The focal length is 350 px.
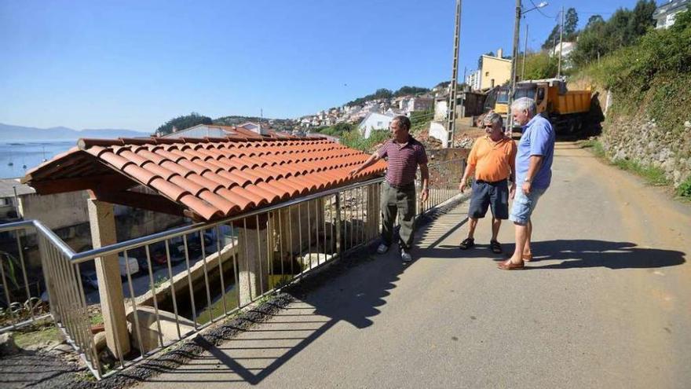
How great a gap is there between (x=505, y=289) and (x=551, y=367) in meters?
1.17

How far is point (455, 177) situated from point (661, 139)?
21.5 ft

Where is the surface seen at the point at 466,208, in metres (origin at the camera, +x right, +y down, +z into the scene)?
(2.48, 0.29, 7.14)

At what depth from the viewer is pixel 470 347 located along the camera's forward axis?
2652 millimetres

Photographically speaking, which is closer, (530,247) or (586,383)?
(586,383)

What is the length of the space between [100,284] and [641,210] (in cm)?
893

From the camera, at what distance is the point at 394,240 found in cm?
505

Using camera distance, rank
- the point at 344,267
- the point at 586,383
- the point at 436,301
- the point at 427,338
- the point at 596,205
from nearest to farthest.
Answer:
1. the point at 586,383
2. the point at 427,338
3. the point at 436,301
4. the point at 344,267
5. the point at 596,205

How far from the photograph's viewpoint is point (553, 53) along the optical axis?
4275 cm

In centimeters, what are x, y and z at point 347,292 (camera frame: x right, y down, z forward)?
(2, 101, 357)

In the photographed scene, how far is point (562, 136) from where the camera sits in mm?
21000

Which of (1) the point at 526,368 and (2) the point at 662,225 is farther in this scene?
(2) the point at 662,225

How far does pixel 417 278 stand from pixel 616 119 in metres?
15.6

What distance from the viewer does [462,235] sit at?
17.6ft

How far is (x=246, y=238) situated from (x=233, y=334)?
1.10m

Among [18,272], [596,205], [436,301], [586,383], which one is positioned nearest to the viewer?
[586,383]

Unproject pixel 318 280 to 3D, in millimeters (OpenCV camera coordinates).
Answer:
(-300, 957, 3842)

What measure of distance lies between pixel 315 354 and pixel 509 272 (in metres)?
2.50

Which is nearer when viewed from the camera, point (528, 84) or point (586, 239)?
point (586, 239)

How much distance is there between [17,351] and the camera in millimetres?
2707

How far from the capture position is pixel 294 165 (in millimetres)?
4629

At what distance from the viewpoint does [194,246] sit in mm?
22594

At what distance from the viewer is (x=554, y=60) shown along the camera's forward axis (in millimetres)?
37156
